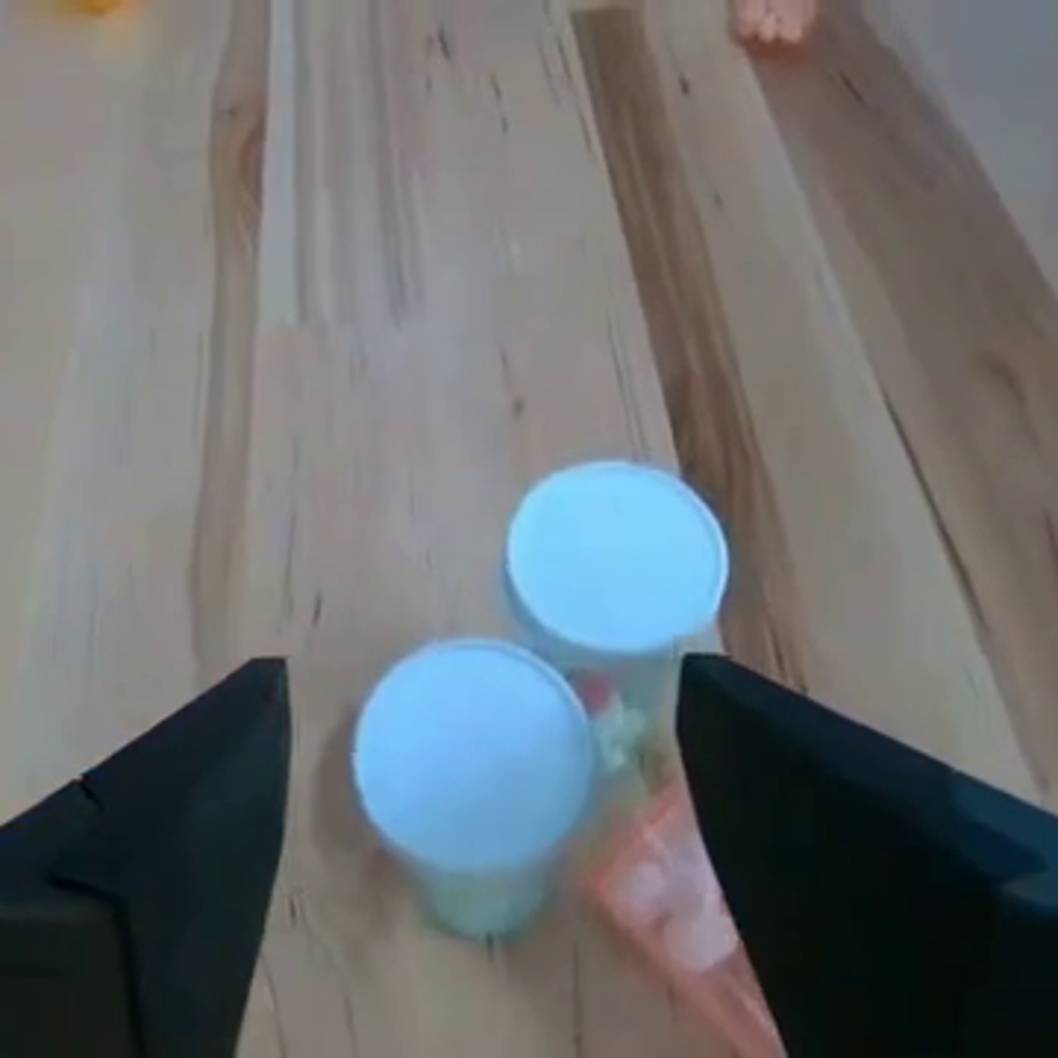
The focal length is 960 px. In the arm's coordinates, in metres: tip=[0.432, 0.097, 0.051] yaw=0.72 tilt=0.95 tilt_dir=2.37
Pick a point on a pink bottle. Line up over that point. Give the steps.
Pink bottle: pixel (671, 886)
Where the gripper would land: (500, 691)
Offset right in the image ≈ 0.025 m
Offset up in the image ≈ -0.008 m
Image right, in the arm's axes = (cos(yaw), sin(yaw)) = (cos(0.72), sin(0.72)) = (0.752, 0.659)
Image up, in the arm's axes = (-sin(yaw), cos(yaw)) = (-0.659, 0.752)
Move = offset right × image right + offset up × image up = 0.025 × (0.752, 0.659) + (-0.008) × (-0.659, 0.752) = (0.024, 0.010) m
Target = tip + move = (0.432, 0.097) + (0.024, 0.010) = (0.456, 0.107) m
Distance to move = √(0.024² + 0.010²) = 0.026 m
Lined up to begin with (within 0.02 m)? 0.026 ≥ 0.02, so no
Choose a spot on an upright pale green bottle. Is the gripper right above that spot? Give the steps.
Upright pale green bottle: pixel (477, 771)
Where the gripper would land: (500, 691)
Offset right in the image ≈ -0.002 m
Offset up in the image ≈ -0.010 m
Image right, in the arm's axes = (cos(yaw), sin(yaw)) = (cos(0.72), sin(0.72)) = (0.752, 0.659)
Image up, in the arm's axes = (-sin(yaw), cos(yaw)) = (-0.659, 0.752)
Move = offset right × image right + offset up × image up = -0.002 × (0.752, 0.659) + (-0.010) × (-0.659, 0.752) = (0.005, -0.009) m
Target = tip + move = (0.432, 0.097) + (0.005, -0.009) = (0.437, 0.088) m
Distance to move = √(0.005² + (-0.009)²) = 0.010 m
Lined up (within 0.02 m)? 0.010 < 0.02, so yes
